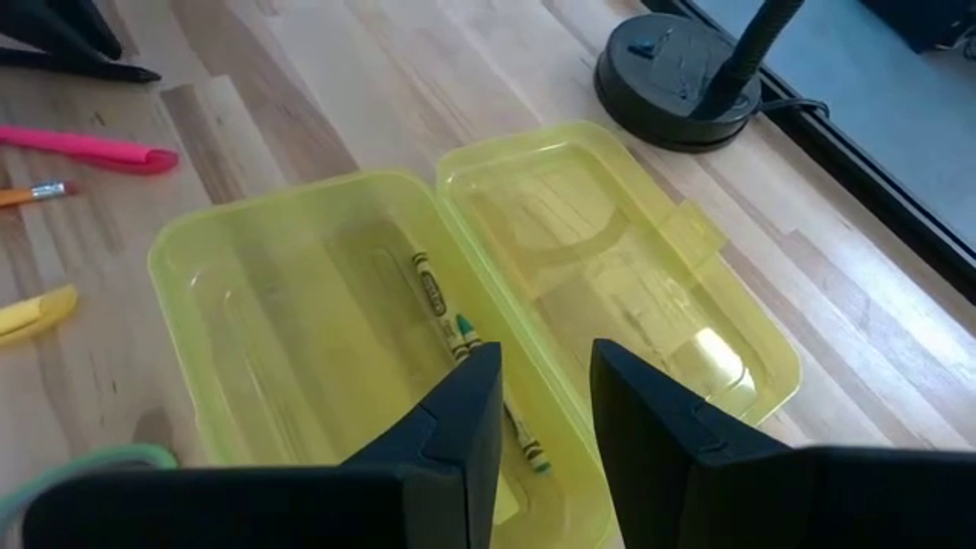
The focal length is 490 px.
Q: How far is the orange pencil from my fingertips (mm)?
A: The gap is 316 mm.
